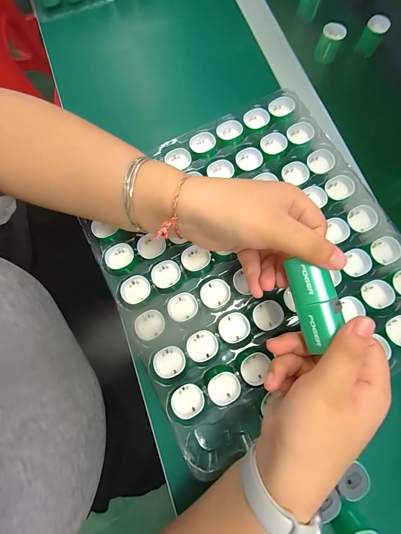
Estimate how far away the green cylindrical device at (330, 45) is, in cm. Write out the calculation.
Endpoints: (338, 23), (318, 63)
Real size ≈ 6.3 cm
Size in the image = √((338 - 318)² + (63 - 23)²) = 45 px
Focal length ≈ 270 px
Distance from the camera = focal length × real size / size in the image = 270 × 6.3 / 45 = 37.8 cm
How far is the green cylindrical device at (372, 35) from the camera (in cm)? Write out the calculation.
Endpoints: (384, 15), (361, 54)
Real size ≈ 6.4 cm
Size in the image = √((384 - 361)² + (54 - 15)²) = 45 px
Distance from the camera = focal length × real size / size in the image = 270 × 6.4 / 45 = 38.4 cm
